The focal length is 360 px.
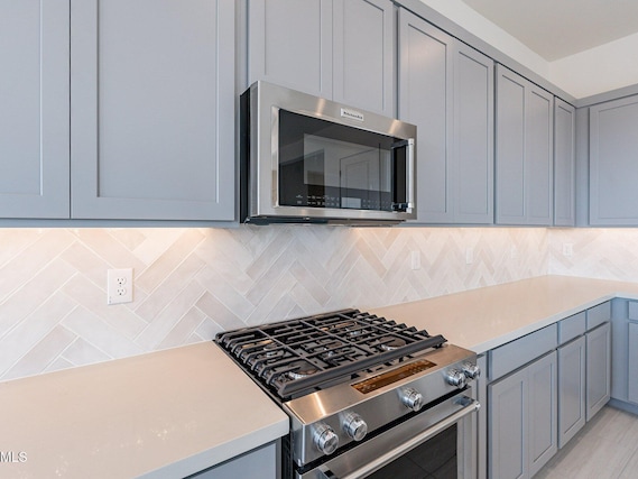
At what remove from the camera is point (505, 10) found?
2566 mm

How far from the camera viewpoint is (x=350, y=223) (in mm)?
1505

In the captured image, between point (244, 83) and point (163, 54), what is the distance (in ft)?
0.86

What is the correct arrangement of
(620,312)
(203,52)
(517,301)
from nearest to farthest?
1. (203,52)
2. (517,301)
3. (620,312)

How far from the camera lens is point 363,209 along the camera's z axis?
4.46 feet

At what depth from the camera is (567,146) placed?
115 inches

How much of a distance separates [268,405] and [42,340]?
747 mm

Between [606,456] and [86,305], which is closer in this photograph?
[86,305]

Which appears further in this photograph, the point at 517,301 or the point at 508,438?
the point at 517,301

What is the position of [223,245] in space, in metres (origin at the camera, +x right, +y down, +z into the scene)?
(-0.38, 0.02, 1.42)

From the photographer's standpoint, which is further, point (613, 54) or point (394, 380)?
point (613, 54)

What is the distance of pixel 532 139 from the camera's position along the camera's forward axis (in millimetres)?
2478

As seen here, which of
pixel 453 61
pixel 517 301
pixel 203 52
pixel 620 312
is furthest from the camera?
pixel 620 312

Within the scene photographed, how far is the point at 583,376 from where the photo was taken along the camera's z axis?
2.29m

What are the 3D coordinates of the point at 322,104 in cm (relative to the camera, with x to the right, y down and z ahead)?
(1, -46, 123)

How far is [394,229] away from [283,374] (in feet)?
4.01

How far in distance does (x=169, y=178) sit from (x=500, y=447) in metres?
1.73

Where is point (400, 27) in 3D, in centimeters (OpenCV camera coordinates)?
(36, -94, 160)

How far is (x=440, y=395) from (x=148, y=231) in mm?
1137

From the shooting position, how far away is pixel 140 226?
0.97 meters

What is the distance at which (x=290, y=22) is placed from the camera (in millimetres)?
1249

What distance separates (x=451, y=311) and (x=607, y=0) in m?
2.38

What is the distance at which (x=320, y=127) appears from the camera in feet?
4.07
